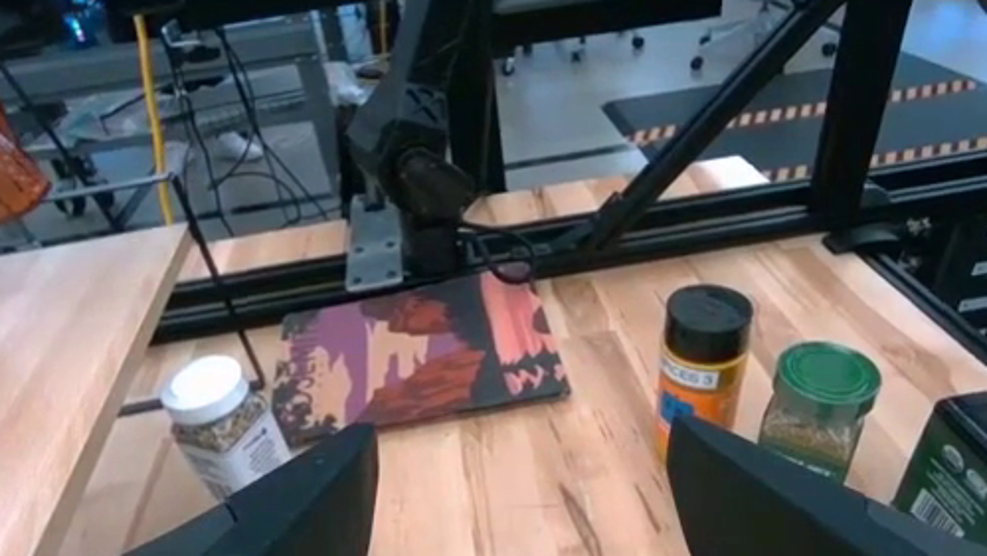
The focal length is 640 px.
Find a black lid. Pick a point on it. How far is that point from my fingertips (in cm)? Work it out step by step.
Where the fingertips would meet: at (533, 449), depth ≈ 11.0 cm
Black lid: at (709, 309), depth ≈ 33.9 cm
Forward = object depth − fingertip depth = 33.9 − 11.0 = 22.9 cm
Right of the fingertips ≈ 11.4 cm
Down from the fingertips ≈ -3.4 cm
Distance = √(forward² + right² + down²) = √(22.9² + 11.4² + (-3.4)²) = 25.8 cm
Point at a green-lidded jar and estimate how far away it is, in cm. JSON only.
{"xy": [827, 382], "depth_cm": 29.3}
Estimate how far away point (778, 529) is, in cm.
7.5
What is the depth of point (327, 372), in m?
0.496
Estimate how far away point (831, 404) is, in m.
0.285
